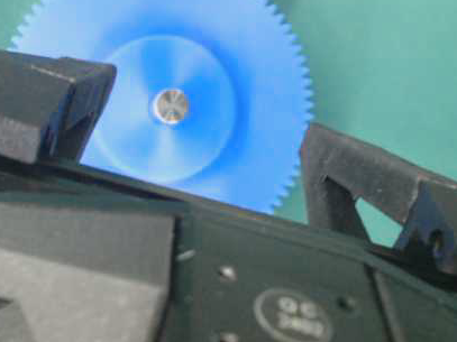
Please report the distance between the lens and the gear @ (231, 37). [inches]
10
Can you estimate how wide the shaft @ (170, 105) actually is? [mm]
13
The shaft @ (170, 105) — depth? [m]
0.26
